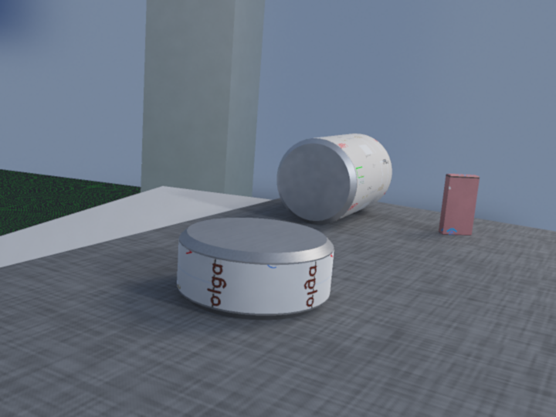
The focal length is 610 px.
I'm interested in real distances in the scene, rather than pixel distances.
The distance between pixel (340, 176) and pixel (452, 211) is 10.4 centimetres.
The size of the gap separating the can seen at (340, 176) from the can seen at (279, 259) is 14.1 centimetres.
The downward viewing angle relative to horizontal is 11°.
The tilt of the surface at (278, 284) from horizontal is 90°.
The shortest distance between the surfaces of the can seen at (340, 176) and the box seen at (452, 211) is 6.0 centimetres.
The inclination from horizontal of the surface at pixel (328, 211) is 90°.
